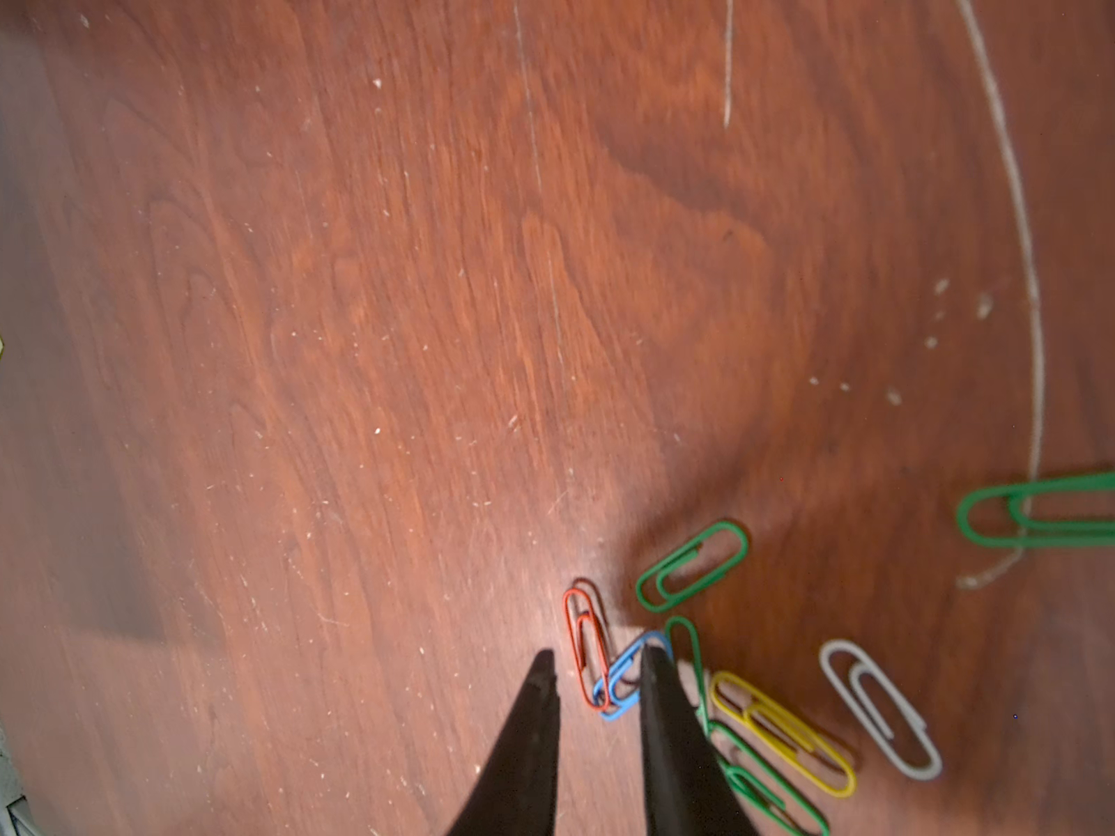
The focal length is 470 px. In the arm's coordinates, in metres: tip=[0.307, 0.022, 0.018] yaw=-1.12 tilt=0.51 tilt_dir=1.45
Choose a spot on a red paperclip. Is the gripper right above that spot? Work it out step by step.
Red paperclip: pixel (587, 644)
Going straight down, the gripper lands at: (627, 646)
Error right in the picture ≈ -0.010 m
Error up in the picture ≈ -0.003 m
Picture right, in the arm's axes = (cos(yaw), sin(yaw)) = (cos(-1.12), sin(-1.12)) = (0.436, -0.900)
Picture up, in the arm's axes = (-sin(yaw), cos(yaw)) = (0.900, 0.436)
Move = error right × picture right + error up × picture up = -0.010 × (0.436, -0.900) + (-0.003) × (0.900, 0.436) = (-0.007, 0.008) m
Target = tip + move = (0.307, 0.022) + (-0.007, 0.008) = (0.300, 0.030) m
Length of the move = √((-0.007)² + 0.008²) = 0.011 m
Lined up (within 0.02 m)? 0.011 < 0.02, so yes
